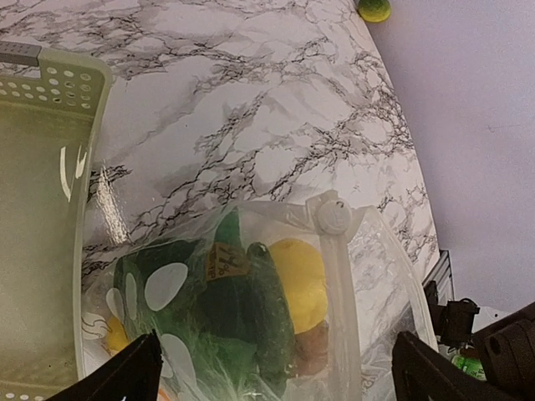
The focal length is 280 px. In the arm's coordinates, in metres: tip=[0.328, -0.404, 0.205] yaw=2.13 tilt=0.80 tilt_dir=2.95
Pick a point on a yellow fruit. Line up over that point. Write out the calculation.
Yellow fruit: at (118, 342)
Spot straight below the gripper: (160, 282)
Gap right in the image ≈ -0.048 m
Gap up in the image ≈ -0.054 m
Image right, in the arm's axes = (cos(yaw), sin(yaw)) = (cos(2.13), sin(2.13)) = (-0.531, 0.848)
Image up, in the arm's axes = (-sin(yaw), cos(yaw)) = (-0.848, -0.531)
Move = gap right × image right + gap up × image up = -0.048 × (-0.531, 0.848) + (-0.054) × (-0.848, -0.531) = (0.071, -0.012) m
New position = tip + move = (0.328, -0.404) + (0.071, -0.012) = (0.399, -0.416) m
Length of the move = √(0.071² + (-0.012)²) = 0.072 m
Lined up before the move (within 0.02 m)? 0.072 ≥ 0.02, so no
